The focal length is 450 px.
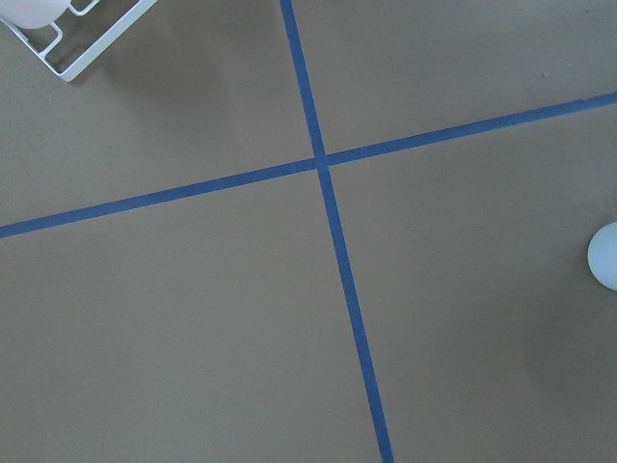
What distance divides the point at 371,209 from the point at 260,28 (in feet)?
0.621

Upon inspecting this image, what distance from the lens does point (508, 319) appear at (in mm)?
377

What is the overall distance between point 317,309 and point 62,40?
1.084 ft

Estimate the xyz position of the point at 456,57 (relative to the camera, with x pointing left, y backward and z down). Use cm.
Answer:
(-12.9, -39.3, -15.5)

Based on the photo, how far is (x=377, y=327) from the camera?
1.246ft

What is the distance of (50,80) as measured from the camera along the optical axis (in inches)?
15.77

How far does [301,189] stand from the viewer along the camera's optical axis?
0.389 meters

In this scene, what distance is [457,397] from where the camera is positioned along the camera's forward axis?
14.74 inches

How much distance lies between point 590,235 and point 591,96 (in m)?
0.121

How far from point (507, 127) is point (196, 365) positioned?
336 mm

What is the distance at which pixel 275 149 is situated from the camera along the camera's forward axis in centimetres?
39.1

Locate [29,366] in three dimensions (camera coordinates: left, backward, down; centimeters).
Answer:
(24.1, -38.5, 11.4)

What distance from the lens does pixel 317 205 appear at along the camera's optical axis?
387 mm

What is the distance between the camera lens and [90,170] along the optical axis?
394 mm

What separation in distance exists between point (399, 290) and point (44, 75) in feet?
1.207

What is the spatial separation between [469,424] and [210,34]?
40.4 cm

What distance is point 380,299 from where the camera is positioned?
381 mm

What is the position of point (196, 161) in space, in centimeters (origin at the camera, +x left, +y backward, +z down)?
(9.9, -39.3, -6.3)
